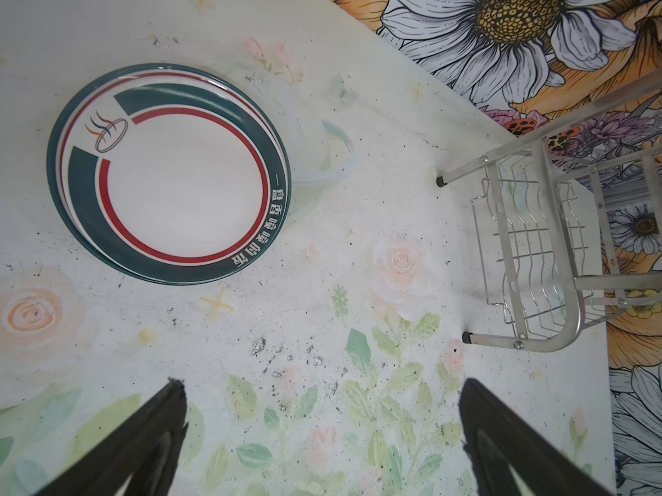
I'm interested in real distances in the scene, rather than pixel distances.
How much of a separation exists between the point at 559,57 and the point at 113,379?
0.68m

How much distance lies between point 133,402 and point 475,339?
41.1 cm

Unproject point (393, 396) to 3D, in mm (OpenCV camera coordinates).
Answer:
(77, 173, 358)

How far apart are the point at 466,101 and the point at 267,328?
51.2cm

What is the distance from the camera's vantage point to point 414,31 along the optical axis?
1.400ft

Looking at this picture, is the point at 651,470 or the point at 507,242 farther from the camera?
the point at 651,470

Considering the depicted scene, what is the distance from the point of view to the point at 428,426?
376mm

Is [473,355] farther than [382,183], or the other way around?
[473,355]

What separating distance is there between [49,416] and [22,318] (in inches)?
2.93

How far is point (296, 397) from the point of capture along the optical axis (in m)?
0.30

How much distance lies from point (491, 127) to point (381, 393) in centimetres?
49.6

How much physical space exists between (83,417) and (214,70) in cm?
33.7

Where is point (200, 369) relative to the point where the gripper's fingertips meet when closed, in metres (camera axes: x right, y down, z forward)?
(-0.122, 0.060, 0.171)

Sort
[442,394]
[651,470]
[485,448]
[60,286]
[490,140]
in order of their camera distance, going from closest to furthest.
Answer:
[485,448], [60,286], [442,394], [490,140], [651,470]

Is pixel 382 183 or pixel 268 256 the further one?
pixel 382 183

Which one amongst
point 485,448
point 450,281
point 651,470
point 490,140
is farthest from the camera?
point 651,470

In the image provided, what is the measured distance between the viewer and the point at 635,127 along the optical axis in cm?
52.9

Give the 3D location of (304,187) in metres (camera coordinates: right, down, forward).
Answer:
(-0.033, -0.071, 0.343)

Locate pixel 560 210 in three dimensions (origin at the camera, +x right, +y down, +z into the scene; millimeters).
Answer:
(251, -39, 311)

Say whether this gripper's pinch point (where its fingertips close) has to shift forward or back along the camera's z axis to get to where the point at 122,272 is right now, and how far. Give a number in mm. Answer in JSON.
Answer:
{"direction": "forward", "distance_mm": 131}

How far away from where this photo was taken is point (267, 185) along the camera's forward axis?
0.964 ft

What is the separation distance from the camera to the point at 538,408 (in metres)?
0.48

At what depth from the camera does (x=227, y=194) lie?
0.29 m

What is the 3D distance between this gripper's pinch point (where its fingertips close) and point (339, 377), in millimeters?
251

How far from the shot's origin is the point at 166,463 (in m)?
0.08

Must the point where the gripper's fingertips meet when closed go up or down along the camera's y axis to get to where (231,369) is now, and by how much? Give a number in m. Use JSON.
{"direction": "down", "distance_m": 0.065}

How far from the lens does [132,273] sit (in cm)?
22.5
